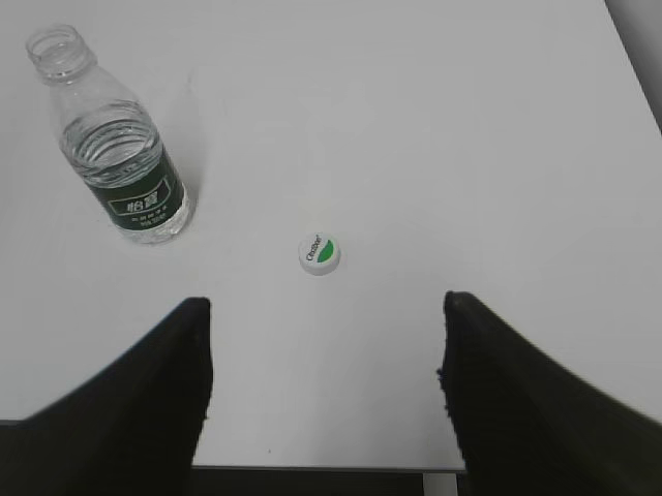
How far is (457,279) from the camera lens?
1.231 feet

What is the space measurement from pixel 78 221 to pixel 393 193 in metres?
0.255

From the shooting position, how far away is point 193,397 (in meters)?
0.105

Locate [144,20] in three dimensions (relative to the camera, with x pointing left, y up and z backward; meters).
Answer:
(0.202, 0.224, -0.548)

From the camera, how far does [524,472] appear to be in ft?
0.251

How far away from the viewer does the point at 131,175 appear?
331mm

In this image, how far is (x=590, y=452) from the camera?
63mm

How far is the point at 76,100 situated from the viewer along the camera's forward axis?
29.6 centimetres

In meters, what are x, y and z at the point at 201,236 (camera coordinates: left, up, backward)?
(0.104, -0.006, -0.402)

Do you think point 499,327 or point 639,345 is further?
point 639,345

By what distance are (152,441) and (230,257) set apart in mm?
311

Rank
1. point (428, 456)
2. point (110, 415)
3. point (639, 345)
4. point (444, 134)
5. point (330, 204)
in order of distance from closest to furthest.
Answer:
point (110, 415) → point (428, 456) → point (639, 345) → point (330, 204) → point (444, 134)

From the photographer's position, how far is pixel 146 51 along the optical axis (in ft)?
1.709

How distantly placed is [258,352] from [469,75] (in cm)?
33.0

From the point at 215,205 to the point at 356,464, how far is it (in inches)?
8.84

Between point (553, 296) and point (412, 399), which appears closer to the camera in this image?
point (412, 399)

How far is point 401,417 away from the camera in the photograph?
1.060 ft
